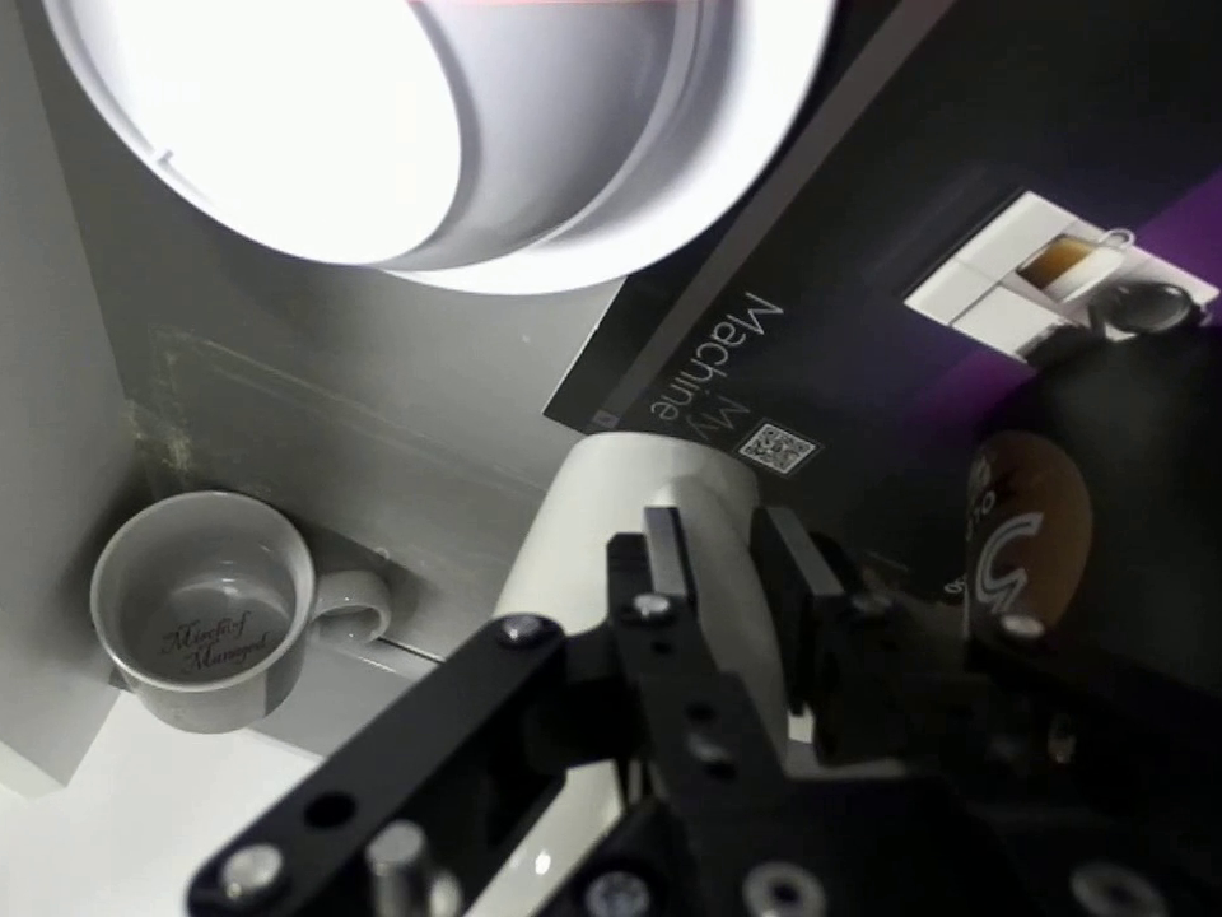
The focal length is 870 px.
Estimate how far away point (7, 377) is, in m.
0.263
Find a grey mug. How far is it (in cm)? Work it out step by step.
Location: (203, 599)
Edge pixels: (149, 507), (274, 707)
Size in pixels = sqrt((274 - 149)^2 + (707 - 507)^2) = 236 px
True size ≈ 11.2 cm
Depth = focal length * true size / size in pixels = 870 * 11.2 / 236 = 41.3 cm
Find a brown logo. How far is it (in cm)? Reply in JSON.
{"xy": [1030, 534], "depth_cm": 17.4}
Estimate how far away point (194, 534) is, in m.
0.402
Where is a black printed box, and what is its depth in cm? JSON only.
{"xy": [826, 255], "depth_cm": 18.6}
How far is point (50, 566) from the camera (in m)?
0.343
